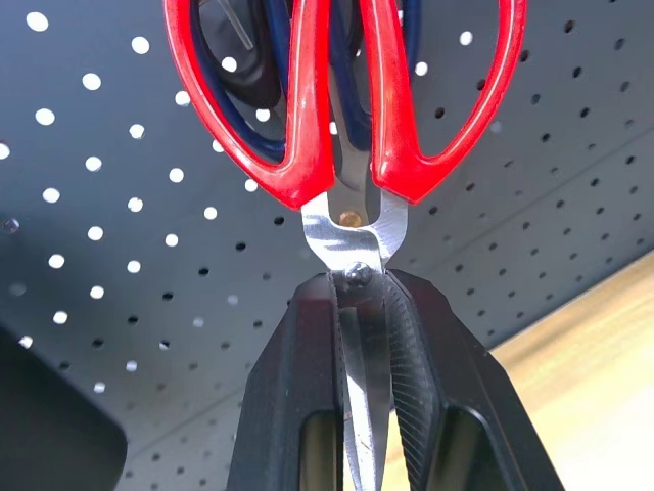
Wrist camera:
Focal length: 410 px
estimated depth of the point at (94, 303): 0.19 m
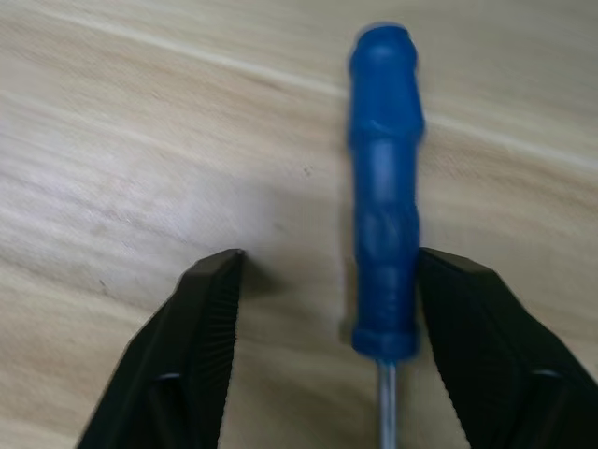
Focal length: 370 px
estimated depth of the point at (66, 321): 0.11 m
